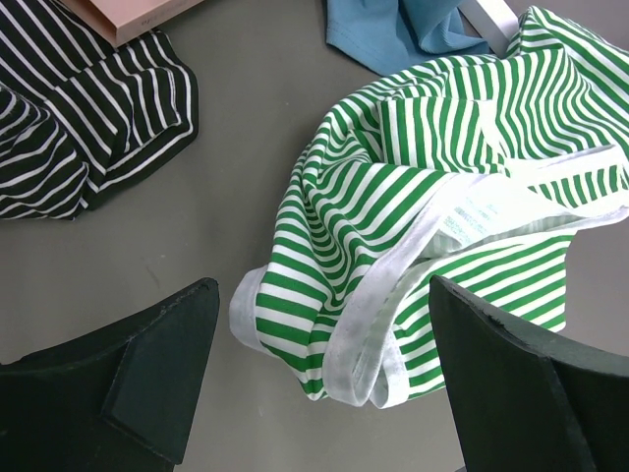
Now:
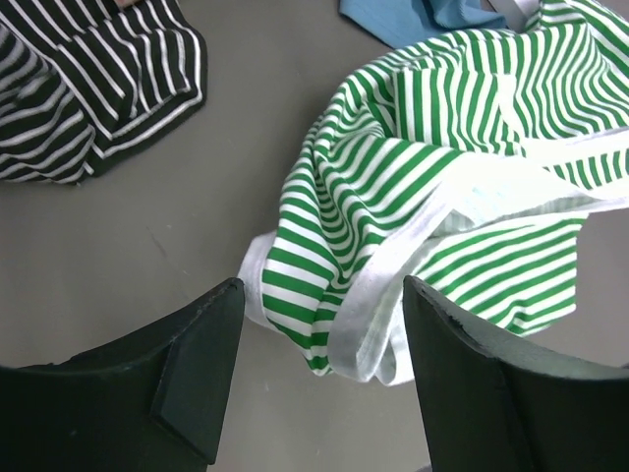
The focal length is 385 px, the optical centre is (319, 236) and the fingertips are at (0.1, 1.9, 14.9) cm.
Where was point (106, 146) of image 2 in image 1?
[101, 181]
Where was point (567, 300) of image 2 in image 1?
[557, 318]
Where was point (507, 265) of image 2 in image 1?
[497, 284]
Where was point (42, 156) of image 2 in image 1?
[38, 195]
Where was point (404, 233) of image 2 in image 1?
[394, 254]
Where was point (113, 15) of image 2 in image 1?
[108, 55]
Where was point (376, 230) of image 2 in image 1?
[368, 251]
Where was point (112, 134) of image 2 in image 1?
[106, 169]
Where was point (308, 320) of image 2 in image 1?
[303, 342]
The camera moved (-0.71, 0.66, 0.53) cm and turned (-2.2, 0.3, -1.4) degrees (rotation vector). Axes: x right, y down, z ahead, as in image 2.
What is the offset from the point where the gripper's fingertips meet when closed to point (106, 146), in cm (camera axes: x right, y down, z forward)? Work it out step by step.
Match in image 1: (101, 181)
Lens distortion: small, but there's too little parallax to triangulate reliably
Depth by eye: about 20.3 cm
Right of the camera: about -11.4 cm
Down from the camera: about -4.8 cm
From the fingertips = (right, down, depth) - fingertips = (-11.4, -4.8, 20.3) - (0.1, 1.9, 14.9) = (-11.5, -6.7, 5.4) cm
Between the fingers? no
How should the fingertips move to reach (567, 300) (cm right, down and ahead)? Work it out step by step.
Match in image 1: (557, 318)
Lens distortion: small
With the camera's turn undone = (557, 318) rotated by (2.2, -0.3, 1.4) degrees = (551, 308)
Parallax in x = 551 - 567 = -16 px
Pixels from centre = 551 - 319 = 232 px
Depth = (focal length * move right - pixels from centre * move ahead) / parallax = (385 * (-0.71) - 232 * 0.53) / (-16) = (-273.35 - 122.96) / (-16) = -396.31 / (-16) = 24.8 cm
Right of the camera: about 16.2 cm
Down from the camera: about 4.2 cm
From the fingertips = (right, down, depth) - fingertips = (16.2, 4.2, 24.8) - (0.1, 1.9, 14.9) = (16.1, 2.3, 9.9) cm
Between the fingers? no
